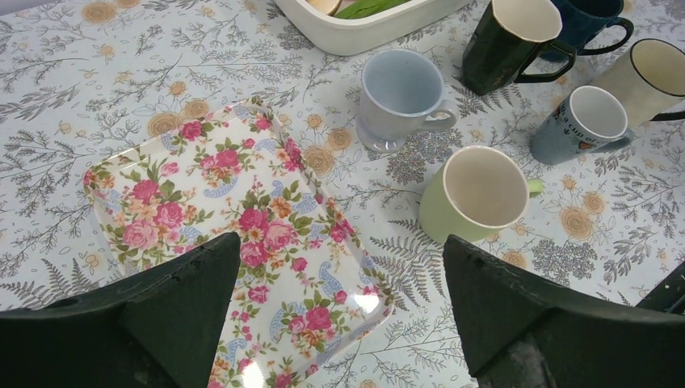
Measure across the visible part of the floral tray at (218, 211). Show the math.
True span ~ 29.6 cm
Edge pixels: (159, 136), (316, 366)
Apparent span = sqrt((316 - 159)**2 + (366 - 136)**2) = 278 px
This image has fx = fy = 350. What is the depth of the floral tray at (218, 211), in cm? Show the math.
Depth = focal length * true span / apparent span = 350 * 29.6 / 278 = 37.3 cm
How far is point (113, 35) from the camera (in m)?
0.443
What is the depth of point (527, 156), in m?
0.453
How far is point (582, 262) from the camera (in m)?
0.407
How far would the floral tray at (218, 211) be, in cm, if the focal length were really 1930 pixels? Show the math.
Depth = focal length * true span / apparent span = 1930 * 29.6 / 278 = 205.5 cm
